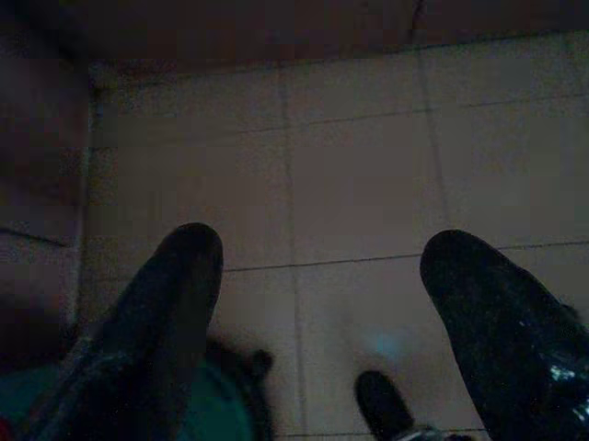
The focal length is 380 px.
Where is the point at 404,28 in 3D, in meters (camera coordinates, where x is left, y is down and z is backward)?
(-0.211, -0.379, -0.737)

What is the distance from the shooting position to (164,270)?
7.3cm

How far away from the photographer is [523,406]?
0.204 ft

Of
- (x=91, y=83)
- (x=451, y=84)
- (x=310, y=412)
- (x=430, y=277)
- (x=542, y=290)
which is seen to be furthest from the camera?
(x=91, y=83)

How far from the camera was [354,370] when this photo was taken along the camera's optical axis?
64.0 cm

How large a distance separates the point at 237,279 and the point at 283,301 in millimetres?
96

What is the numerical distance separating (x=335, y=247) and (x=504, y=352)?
618mm

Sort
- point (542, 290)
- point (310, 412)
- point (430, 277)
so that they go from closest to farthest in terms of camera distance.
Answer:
1. point (542, 290)
2. point (430, 277)
3. point (310, 412)

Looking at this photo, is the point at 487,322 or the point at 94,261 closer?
the point at 487,322

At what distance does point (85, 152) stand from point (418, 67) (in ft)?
2.34

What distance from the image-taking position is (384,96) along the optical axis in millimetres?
739

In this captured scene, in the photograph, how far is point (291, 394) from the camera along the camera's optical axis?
0.64 meters

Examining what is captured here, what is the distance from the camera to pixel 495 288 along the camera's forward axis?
0.07 meters

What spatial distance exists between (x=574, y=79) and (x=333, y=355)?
695 millimetres

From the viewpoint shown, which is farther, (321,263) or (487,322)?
(321,263)

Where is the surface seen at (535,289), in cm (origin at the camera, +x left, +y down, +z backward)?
(-4.4, 1.3, -6.8)

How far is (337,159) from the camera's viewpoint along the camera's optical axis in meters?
0.72

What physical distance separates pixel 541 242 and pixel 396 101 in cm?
37.0

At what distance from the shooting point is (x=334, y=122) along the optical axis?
73.9 centimetres

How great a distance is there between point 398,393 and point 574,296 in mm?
341

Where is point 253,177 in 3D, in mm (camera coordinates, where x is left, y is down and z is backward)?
(89, -81, -734)

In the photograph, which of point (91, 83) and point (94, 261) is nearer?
point (94, 261)

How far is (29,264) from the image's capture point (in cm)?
59.3
